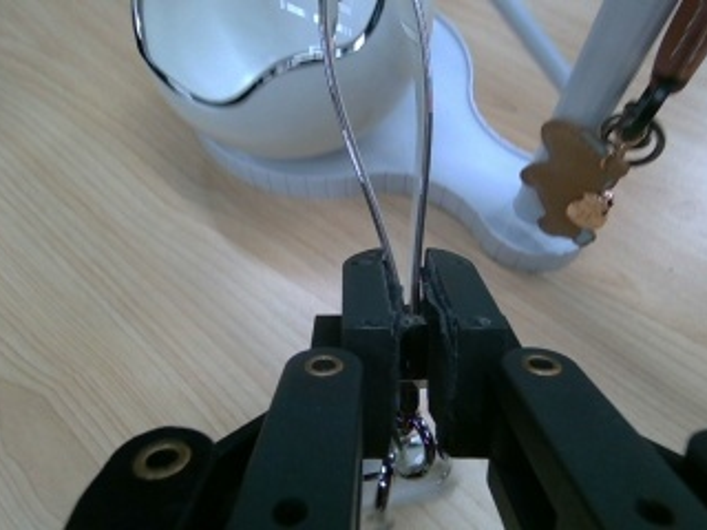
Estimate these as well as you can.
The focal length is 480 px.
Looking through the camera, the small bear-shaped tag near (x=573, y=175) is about 18.1 centimetres away.
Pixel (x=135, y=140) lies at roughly 27.5 centimetres from the camera.
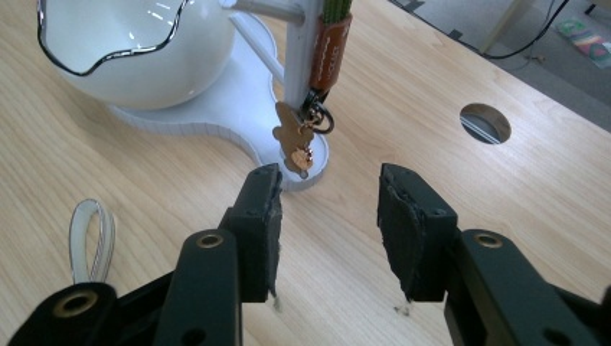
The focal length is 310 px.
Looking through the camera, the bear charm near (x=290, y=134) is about 20.2 centimetres away.
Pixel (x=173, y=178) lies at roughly 24.3 centimetres from the camera.
